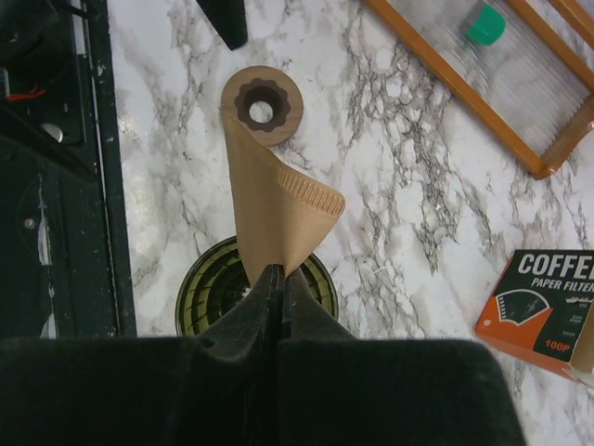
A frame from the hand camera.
[request] Am I right that point (506, 150) is closer to the camera than the brown paper coffee filter at (274, 209), or not?
A. Yes
B. No
[reply] B
[request] What's farther from the viewpoint: point (72, 195) or point (547, 75)?
A. point (72, 195)
B. point (547, 75)
[reply] B
[request] Tell me the depth offset from point (290, 118) to point (542, 142).
A. 88 mm
B. 286 mm
C. 159 mm
D. 514 mm
[reply] A
[request] If you measured straight from point (542, 142) to the brown paper coffee filter at (274, 209) with a ruler, what would you get?
A. 1204 mm
B. 553 mm
C. 116 mm
D. 254 mm
[reply] B
[request] Tell me the distance from the viewpoint to point (105, 163).
A. 734 mm
B. 429 mm
[reply] B
